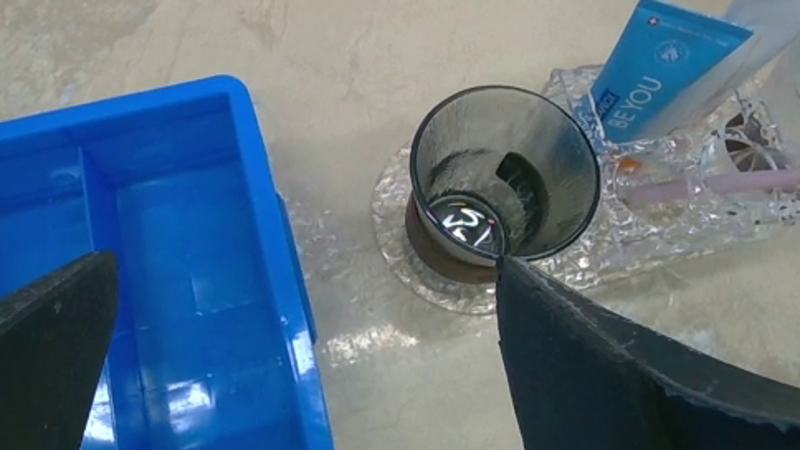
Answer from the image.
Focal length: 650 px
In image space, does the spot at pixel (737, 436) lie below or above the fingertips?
below
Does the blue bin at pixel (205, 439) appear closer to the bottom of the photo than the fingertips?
yes
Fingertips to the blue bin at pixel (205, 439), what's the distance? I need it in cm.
22.9cm
